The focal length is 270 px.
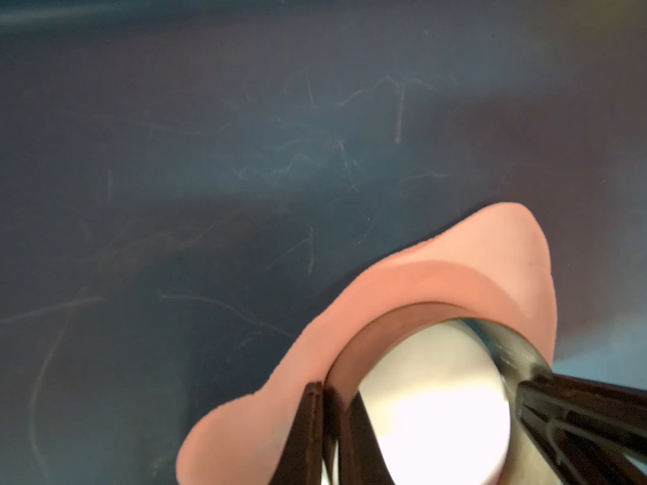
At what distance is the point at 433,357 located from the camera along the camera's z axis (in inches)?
3.91

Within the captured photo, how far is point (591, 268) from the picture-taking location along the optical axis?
118mm

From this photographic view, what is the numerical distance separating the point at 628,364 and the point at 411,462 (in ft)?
0.385

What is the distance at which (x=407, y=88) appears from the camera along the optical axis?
9.9 centimetres

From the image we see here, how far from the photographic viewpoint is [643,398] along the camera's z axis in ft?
0.249

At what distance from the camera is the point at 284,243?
0.298ft

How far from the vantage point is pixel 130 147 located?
82mm

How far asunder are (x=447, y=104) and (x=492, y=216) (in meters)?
0.045

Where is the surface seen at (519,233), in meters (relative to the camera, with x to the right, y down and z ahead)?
(0.080, -0.004, 0.109)

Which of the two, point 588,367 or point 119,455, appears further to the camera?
point 588,367

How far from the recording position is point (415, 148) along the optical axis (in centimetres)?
10.0

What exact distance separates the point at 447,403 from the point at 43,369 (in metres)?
0.130

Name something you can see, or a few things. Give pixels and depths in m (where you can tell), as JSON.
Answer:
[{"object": "metal ring cutter", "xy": [392, 325]}, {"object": "dough", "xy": [429, 273], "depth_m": 0.102}]

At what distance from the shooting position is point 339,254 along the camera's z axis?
95mm

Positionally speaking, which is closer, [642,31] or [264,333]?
[264,333]

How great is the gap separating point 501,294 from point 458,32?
9.8 centimetres

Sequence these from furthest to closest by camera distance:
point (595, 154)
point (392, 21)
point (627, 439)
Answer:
1. point (595, 154)
2. point (392, 21)
3. point (627, 439)

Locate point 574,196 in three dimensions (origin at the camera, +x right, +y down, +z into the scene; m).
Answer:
(0.110, -0.019, 0.116)
